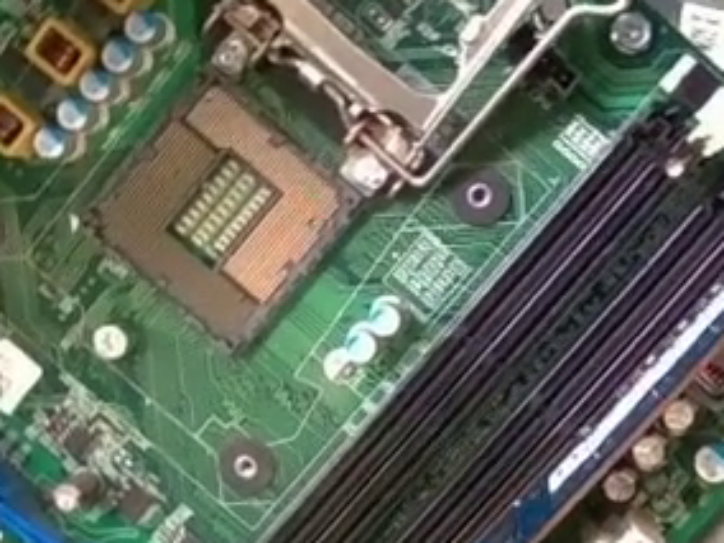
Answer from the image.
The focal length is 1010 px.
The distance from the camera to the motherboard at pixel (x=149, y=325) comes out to eight inches.
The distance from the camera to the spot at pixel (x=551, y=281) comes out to eight inches.
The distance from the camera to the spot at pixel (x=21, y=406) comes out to nine inches.
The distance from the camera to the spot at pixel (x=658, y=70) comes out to eight inches.
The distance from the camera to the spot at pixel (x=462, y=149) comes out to eight inches.
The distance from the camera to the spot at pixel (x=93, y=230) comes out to eight inches.
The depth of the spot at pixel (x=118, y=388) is nine inches.
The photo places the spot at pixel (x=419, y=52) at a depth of eight inches.
